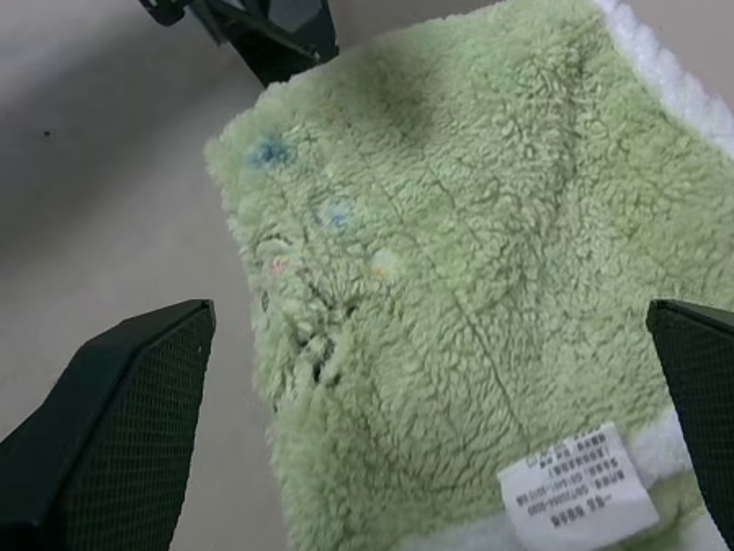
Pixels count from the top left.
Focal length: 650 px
If you measured straight from pixel [533, 409] to the white label at [576, 489] with a ruler, what would you get, in centimetres?
1.7 centimetres

What's the camera's distance to the white label at [576, 489], in centimetres?
11.4 centimetres

Tell me the distance between the camera and pixel [515, 473]. Give it in centimetres.
11.8 centimetres

How much distance separates the camera from pixel [631, 512], in centimetres?
11.1 centimetres

If you measured straight from pixel [398, 370] to pixel [4, 71] with a ruler, what would you get, in centimetres?
23.2 centimetres

is pixel [687, 198] behind pixel [66, 530] depth-wise
yes

Of pixel [4, 71] and pixel [533, 409], which lies nearer to the camera?
pixel [533, 409]

Checking: how far is pixel [398, 370] from my camera right now, in centimetres?
13.1 centimetres

